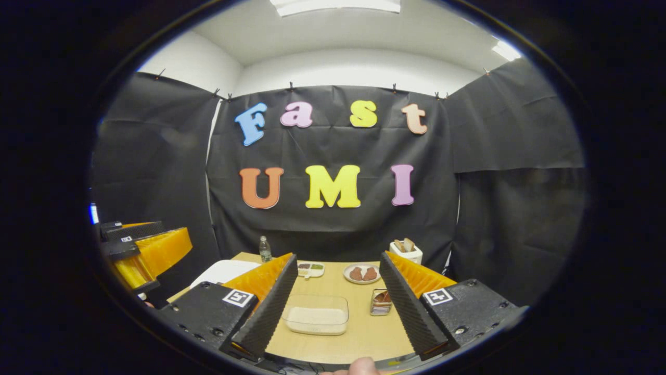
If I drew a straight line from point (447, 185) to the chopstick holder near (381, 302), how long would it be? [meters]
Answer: 1.062 m.
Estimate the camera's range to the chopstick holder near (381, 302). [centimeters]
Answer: 46.0 cm.
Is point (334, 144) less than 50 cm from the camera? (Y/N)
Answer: N.
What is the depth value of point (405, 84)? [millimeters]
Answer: 1218 mm.
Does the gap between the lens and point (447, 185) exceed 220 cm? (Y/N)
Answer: N.
